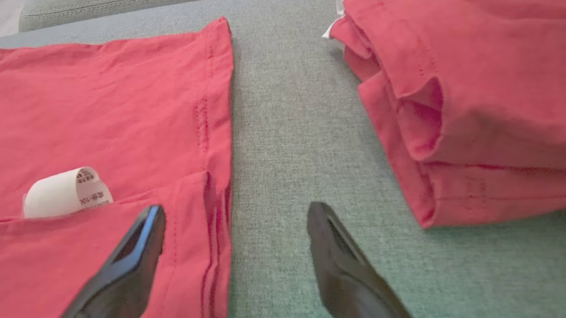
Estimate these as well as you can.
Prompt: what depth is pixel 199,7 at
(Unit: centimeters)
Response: around 29.7 cm

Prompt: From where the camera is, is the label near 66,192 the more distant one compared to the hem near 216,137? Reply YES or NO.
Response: NO

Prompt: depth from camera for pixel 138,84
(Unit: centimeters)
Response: around 20.1 cm

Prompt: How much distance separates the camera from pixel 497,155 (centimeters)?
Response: around 12.2 cm

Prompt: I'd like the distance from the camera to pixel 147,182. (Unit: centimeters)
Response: around 14.6 cm

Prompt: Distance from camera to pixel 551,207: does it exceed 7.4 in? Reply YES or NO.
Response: NO

